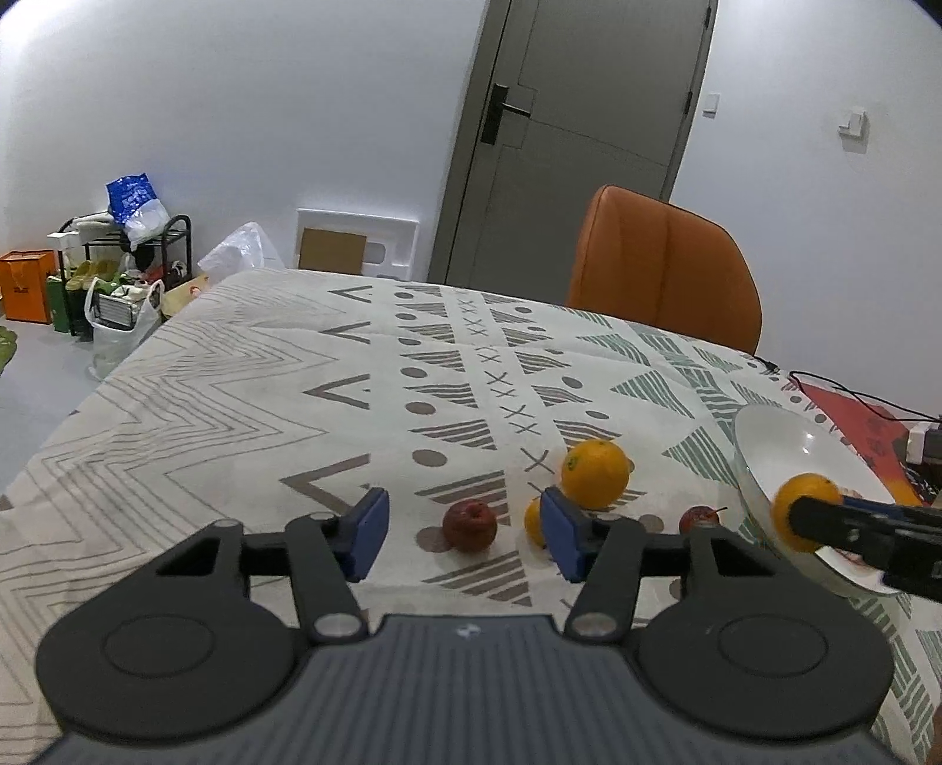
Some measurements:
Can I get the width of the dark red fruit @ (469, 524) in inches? About 1.0 in
